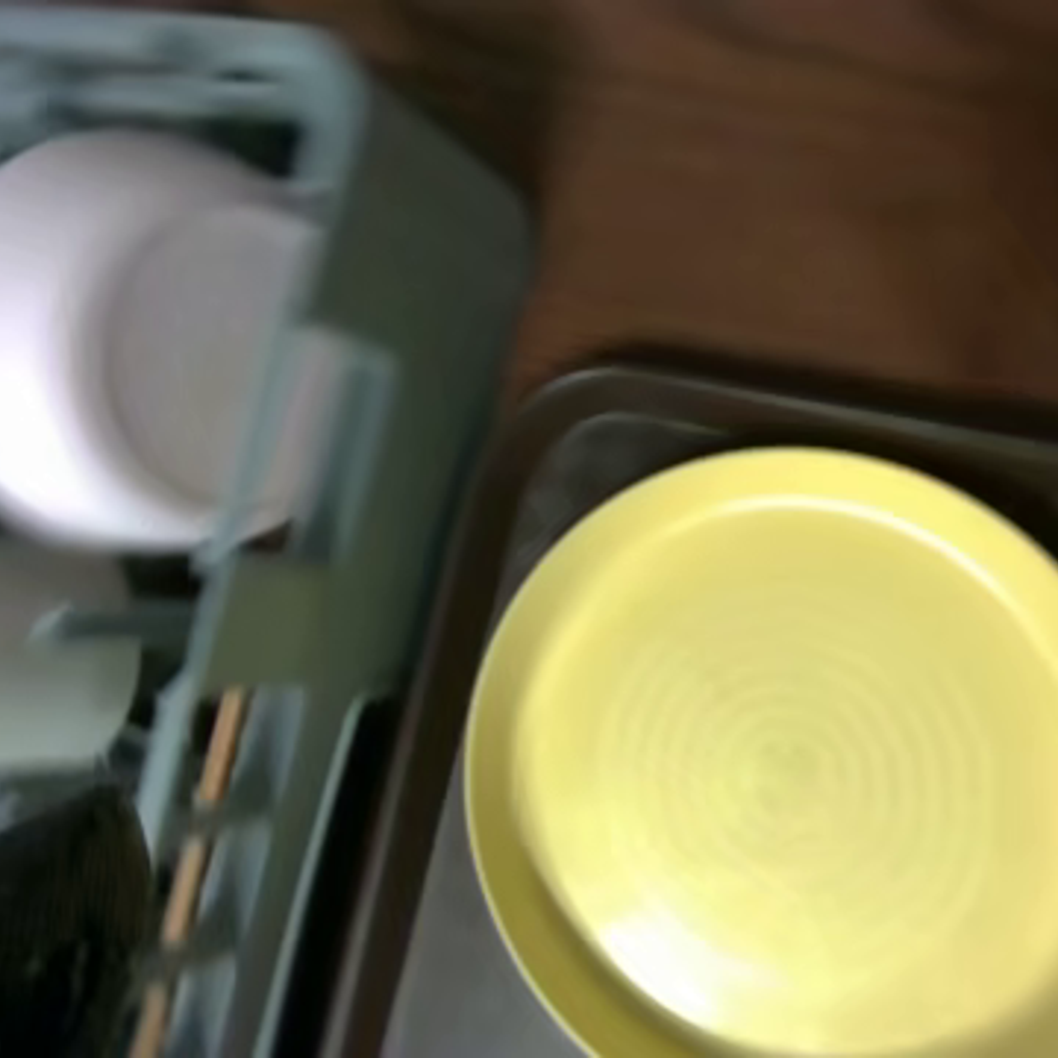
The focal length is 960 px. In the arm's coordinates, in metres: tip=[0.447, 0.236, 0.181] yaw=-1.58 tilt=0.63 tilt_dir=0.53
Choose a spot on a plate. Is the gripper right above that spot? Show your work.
Plate: at (809, 721)
Spot straight below the gripper: (833, 715)
Gap right in the picture ≈ -0.006 m
Gap up in the picture ≈ -0.002 m
Picture right, in the arm's axes = (cos(yaw), sin(yaw)) = (cos(-1.58), sin(-1.58)) = (-0.009, -1.000)
Picture up, in the arm's axes = (-sin(yaw), cos(yaw)) = (1.000, -0.009)
Move = gap right · picture right + gap up · picture up = -0.006 · (-0.009, -1.000) + (-0.002) · (1.000, -0.009) = (-0.002, 0.006) m
Goal = tip + move = (0.447, 0.236) + (-0.002, 0.006) = (0.445, 0.242) m
Distance to move = √((-0.002)² + 0.006²) = 0.006 m
Lined up (within 0.02 m)? 0.006 < 0.02, so yes
